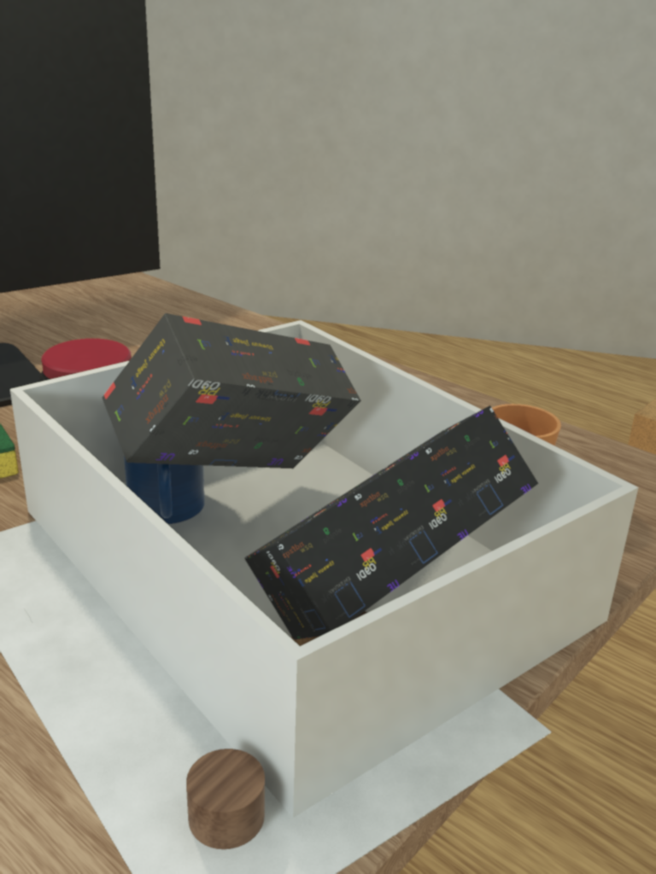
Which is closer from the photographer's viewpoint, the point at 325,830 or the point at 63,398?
the point at 325,830

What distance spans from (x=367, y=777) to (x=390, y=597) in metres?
0.17

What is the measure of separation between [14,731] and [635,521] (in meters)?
0.55

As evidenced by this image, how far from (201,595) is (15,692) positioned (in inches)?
6.52

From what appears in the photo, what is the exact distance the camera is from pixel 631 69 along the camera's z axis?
271.7 cm

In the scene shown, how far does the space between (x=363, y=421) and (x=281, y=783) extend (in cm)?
40.3

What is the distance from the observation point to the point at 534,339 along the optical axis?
317.4cm

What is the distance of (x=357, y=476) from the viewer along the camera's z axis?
851 mm

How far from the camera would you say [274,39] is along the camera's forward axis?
9.526 feet

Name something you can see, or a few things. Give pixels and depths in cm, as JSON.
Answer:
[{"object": "box", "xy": [226, 396], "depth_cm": 64.3}]

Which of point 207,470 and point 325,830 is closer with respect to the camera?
point 325,830

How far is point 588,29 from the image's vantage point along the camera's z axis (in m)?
2.69

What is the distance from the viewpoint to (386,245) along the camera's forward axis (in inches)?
123.44

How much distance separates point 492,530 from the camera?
741mm

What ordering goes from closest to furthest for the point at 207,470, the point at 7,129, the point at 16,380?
the point at 207,470
the point at 7,129
the point at 16,380

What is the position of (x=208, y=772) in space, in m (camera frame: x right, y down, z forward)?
(-0.068, 0.190, 0.498)

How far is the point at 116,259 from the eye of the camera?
1054 mm

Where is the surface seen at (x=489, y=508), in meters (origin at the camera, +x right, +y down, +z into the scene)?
(0.110, 0.049, 0.601)
